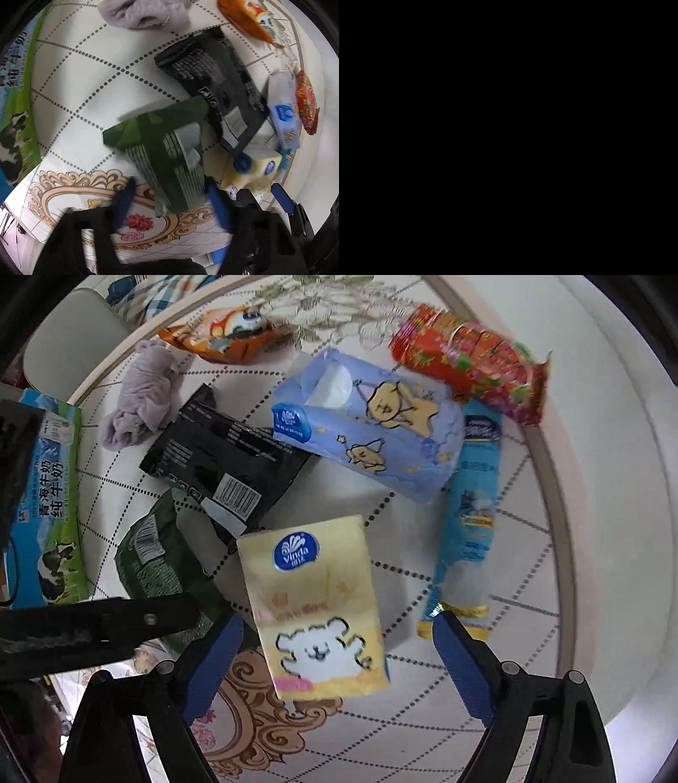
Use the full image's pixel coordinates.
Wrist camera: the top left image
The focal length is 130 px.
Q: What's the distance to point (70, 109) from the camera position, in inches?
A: ~3.6in.
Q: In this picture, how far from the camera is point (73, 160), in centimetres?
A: ~10.8cm.
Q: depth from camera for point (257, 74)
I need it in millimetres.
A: ~108mm.
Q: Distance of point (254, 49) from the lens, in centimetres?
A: ~9.6cm.
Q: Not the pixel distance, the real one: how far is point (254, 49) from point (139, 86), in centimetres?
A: ~13.7cm.
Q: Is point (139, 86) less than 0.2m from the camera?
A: Yes.
